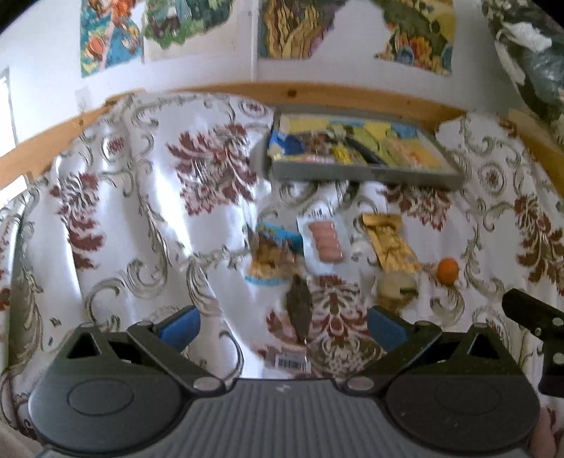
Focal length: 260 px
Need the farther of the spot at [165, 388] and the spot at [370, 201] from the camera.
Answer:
the spot at [370, 201]
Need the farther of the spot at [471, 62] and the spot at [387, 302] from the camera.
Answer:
the spot at [471, 62]
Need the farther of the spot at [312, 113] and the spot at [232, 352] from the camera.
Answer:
the spot at [312, 113]
